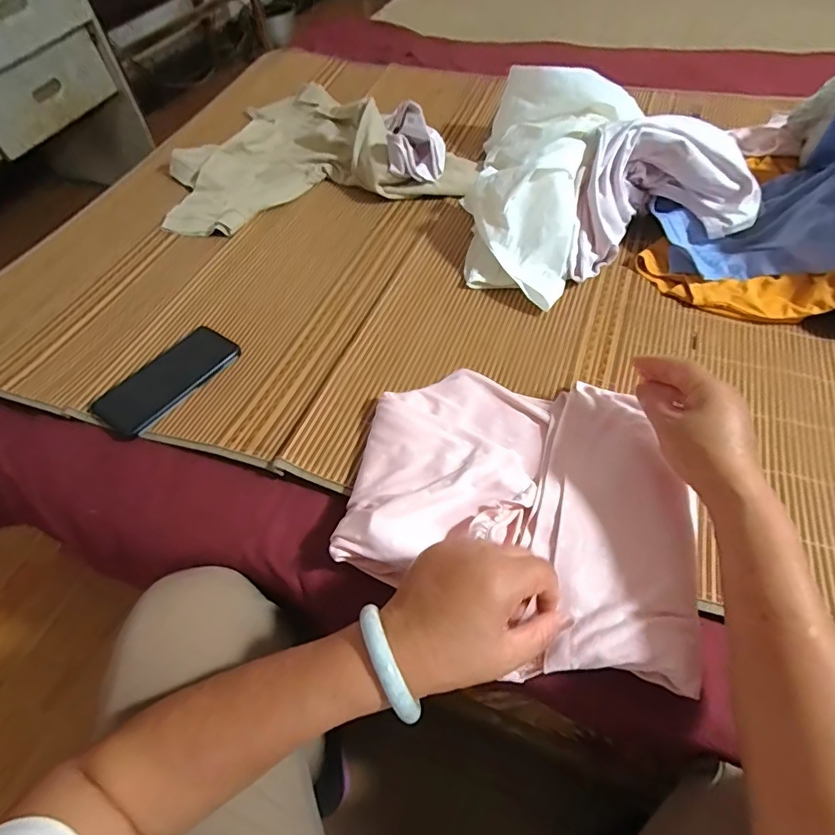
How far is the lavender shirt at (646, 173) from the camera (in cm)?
62.1
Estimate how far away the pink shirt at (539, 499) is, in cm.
43.1
